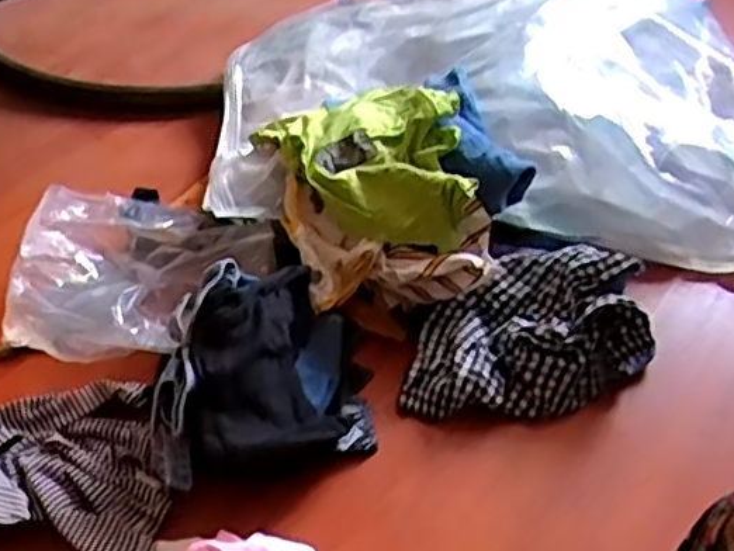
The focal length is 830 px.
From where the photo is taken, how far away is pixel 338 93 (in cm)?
145.9

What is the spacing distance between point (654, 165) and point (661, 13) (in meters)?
0.42

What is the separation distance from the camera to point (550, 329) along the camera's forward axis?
3.407 feet

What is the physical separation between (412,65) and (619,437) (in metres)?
0.76

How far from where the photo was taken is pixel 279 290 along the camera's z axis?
972mm

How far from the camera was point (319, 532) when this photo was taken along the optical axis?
2.963 feet

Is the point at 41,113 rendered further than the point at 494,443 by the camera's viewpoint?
Yes

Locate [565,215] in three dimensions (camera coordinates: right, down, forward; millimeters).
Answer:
(299, -90, 1260)

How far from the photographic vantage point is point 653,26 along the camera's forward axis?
1481 millimetres

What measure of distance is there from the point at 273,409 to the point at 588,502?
36.8 cm

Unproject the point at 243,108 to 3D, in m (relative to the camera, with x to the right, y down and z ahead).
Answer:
(-0.214, -0.290, 1.428)

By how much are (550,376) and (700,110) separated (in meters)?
0.73

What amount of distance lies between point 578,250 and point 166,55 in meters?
0.95

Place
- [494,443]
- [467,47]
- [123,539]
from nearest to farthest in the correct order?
[123,539] < [494,443] < [467,47]

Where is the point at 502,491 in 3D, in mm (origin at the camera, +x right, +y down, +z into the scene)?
(150, 238, 926)

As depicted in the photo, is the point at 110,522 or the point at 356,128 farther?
the point at 356,128

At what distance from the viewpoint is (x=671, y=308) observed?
1.26 m

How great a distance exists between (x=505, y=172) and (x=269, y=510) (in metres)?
0.52

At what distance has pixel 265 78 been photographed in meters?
1.48

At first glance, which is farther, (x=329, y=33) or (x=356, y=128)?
(x=329, y=33)

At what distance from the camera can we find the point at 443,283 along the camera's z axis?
42.42 inches

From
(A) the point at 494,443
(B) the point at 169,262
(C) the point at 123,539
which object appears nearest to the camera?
(C) the point at 123,539

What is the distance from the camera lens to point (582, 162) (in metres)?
1.22
